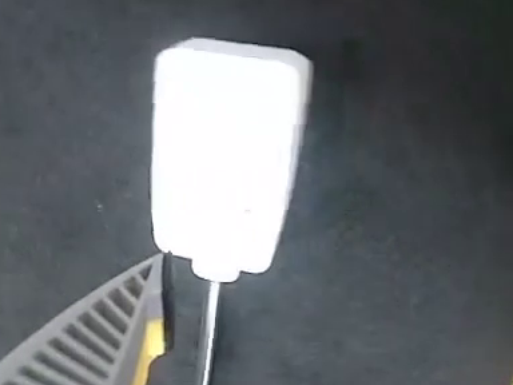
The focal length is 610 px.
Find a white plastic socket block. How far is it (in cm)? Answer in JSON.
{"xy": [231, 100], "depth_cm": 12.7}
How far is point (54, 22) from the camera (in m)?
0.16
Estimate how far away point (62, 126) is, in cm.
16.7
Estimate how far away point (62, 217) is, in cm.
17.5
